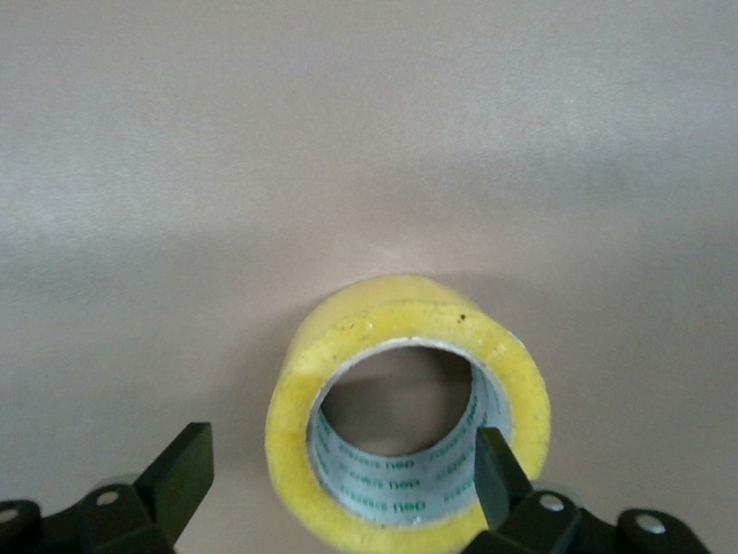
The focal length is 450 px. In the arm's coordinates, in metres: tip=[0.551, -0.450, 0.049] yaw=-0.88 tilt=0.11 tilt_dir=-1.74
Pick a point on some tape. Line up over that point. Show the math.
Tape: pixel (367, 502)
Going straight down, the gripper lands at: (343, 398)
Error right in the picture ≈ 0.008 m
Error up in the picture ≈ -0.026 m
Picture right, in the arm's axes = (cos(yaw), sin(yaw)) = (cos(-0.88), sin(-0.88)) = (0.637, -0.771)
Picture up, in the arm's axes = (-sin(yaw), cos(yaw)) = (0.771, 0.637)
Move = error right * picture right + error up * picture up = 0.008 * (0.637, -0.771) + (-0.026) * (0.771, 0.637) = (-0.015, -0.023) m
Goal = tip + move = (0.551, -0.450) + (-0.015, -0.023) = (0.536, -0.473) m
Length of the move = sqrt((-0.015)^2 + (-0.023)^2) = 0.027 m
Lined up to begin with (within 0.02 m)? 0.027 >= 0.02, so no
